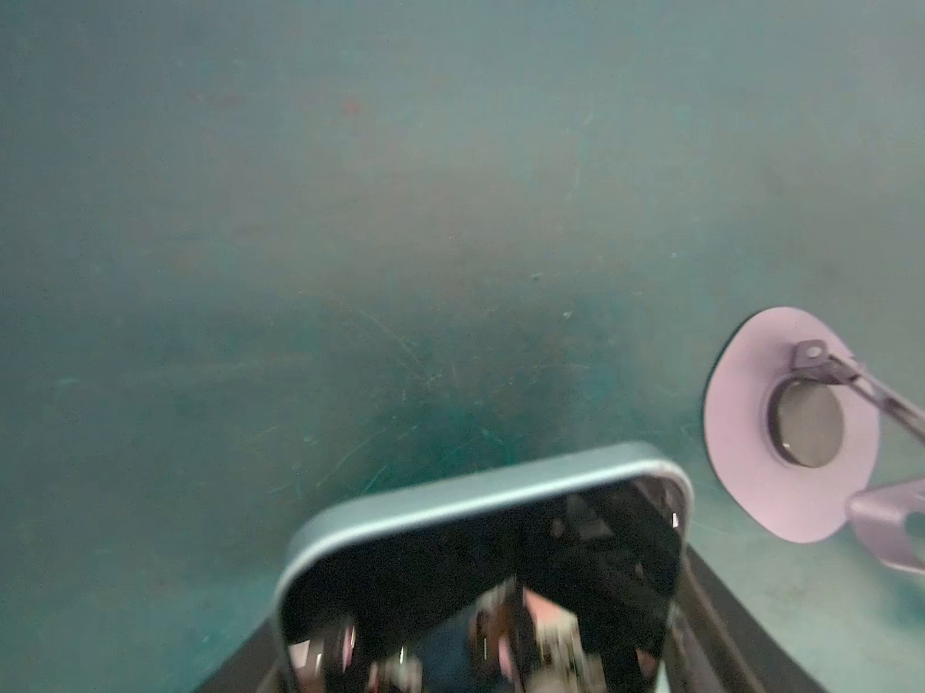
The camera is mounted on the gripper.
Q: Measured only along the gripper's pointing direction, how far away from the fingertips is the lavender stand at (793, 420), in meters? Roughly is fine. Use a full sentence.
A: The lavender stand at (793, 420) lies ahead of the gripper tips, along the gripper axis, by 0.06 meters.
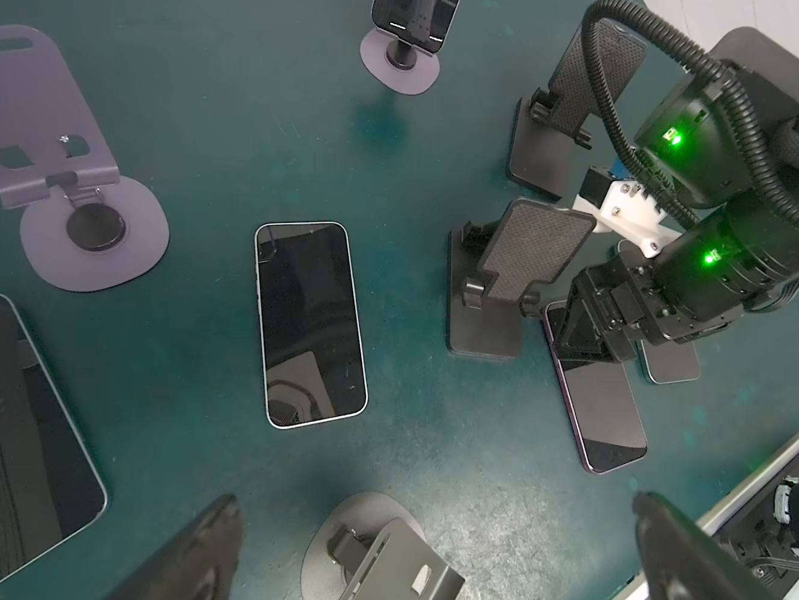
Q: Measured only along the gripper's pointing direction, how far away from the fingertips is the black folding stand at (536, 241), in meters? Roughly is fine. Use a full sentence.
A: The black folding stand at (536, 241) lies ahead of the gripper tips, along the gripper axis, by 0.22 meters.
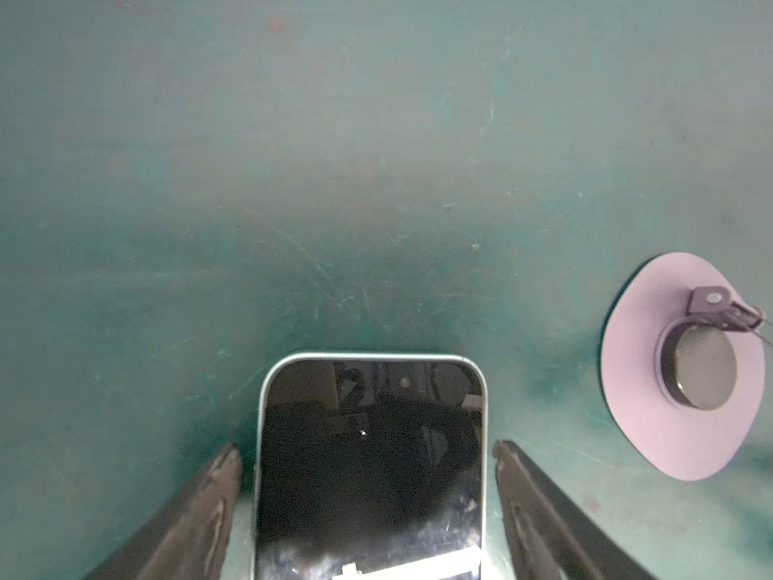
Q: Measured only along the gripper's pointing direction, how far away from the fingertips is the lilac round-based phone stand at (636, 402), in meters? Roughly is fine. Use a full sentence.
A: The lilac round-based phone stand at (636, 402) lies ahead of the gripper tips, along the gripper axis, by 0.03 meters.
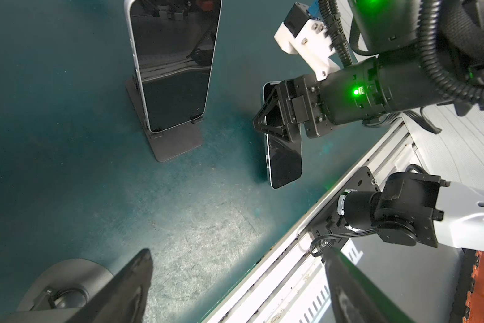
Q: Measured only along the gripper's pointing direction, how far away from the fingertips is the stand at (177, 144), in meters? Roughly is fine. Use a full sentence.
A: The stand lies ahead of the gripper tips, along the gripper axis, by 0.20 meters.
